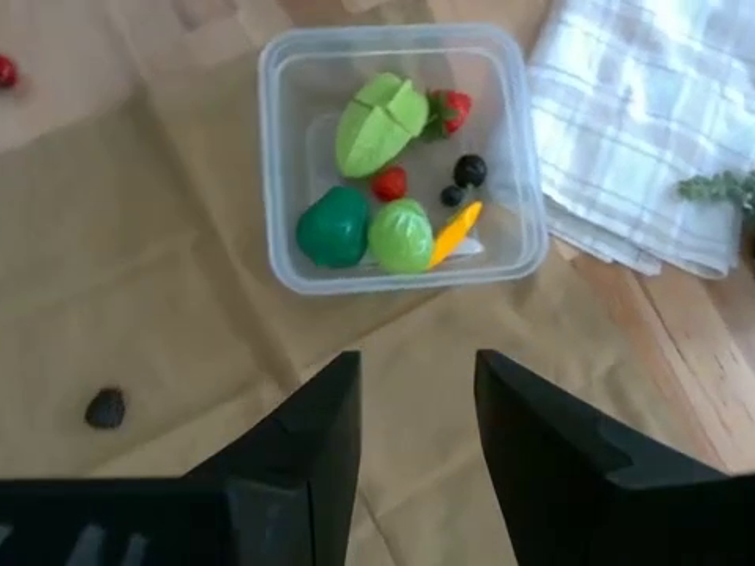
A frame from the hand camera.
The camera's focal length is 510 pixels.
Along the gripper's pointing direction, the white checked cloth near (658, 71) lies ahead of the fingertips by 0.338 m.
Getting the TCP in line with the small dark round berry near (469, 170) takes 0.055 m to the right and 0.004 m up.
As far as I can tell, the small dark round berry near (469, 170) is 0.365 m from the camera.
